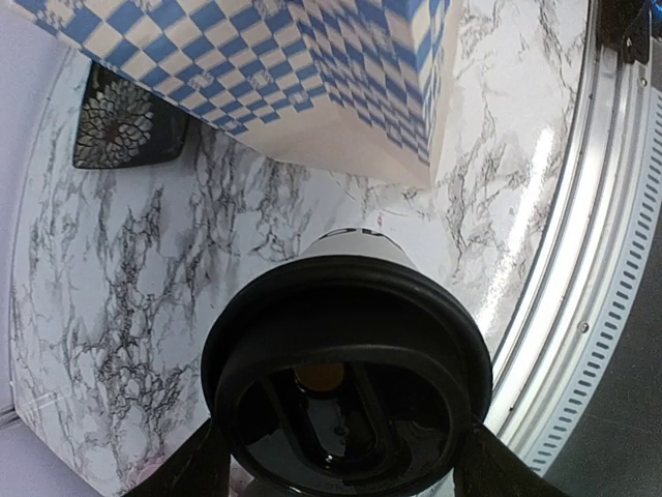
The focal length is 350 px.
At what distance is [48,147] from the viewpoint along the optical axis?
1.293ft

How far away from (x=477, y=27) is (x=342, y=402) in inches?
14.05

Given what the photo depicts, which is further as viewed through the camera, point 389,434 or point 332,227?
point 332,227

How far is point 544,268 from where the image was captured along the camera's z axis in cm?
28.3

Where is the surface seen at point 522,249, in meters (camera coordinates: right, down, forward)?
(0.167, -0.006, 0.285)

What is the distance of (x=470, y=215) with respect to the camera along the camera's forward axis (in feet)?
0.960

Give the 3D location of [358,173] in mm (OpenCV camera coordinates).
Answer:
(18, -72, 300)

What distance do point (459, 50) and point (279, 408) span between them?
33.9 cm

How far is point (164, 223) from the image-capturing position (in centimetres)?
35.2

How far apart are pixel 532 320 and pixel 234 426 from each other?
0.294 metres

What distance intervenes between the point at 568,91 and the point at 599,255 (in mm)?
162

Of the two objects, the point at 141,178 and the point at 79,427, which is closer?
the point at 141,178

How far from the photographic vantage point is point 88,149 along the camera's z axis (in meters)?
0.353

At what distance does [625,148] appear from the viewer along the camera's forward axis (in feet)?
0.848

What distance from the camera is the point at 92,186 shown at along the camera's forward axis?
1.227 feet

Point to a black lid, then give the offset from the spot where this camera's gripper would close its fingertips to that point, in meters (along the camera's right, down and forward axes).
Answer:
(347, 384), offset (0.001, -0.022, -0.011)

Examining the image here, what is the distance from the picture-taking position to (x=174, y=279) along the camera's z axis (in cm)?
35.2

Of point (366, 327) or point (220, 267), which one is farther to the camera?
point (220, 267)
